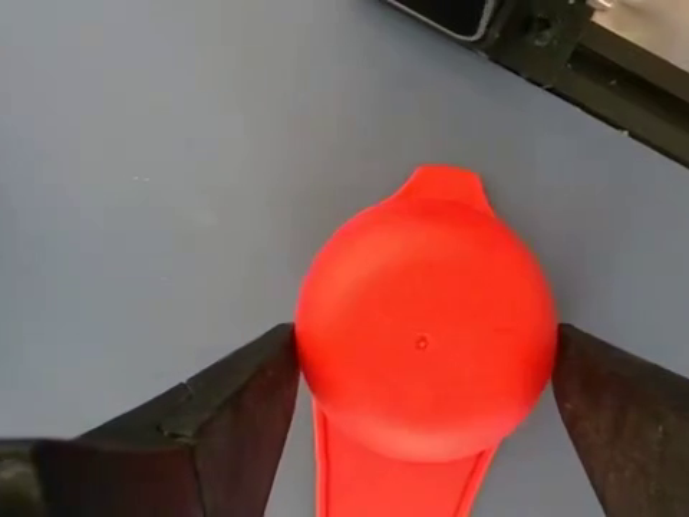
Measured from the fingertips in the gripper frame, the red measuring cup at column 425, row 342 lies 0 centimeters left, 1 centimeter up and 2 centimeters back.
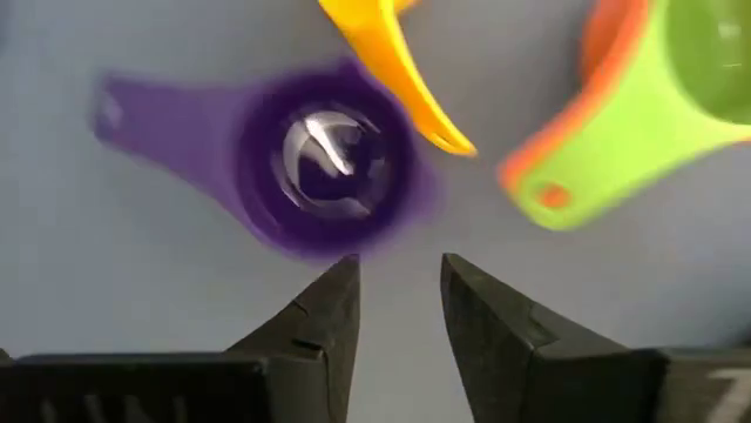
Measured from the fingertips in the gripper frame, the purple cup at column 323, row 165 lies 4 centimeters left, 1 centimeter up and 10 centimeters forward.
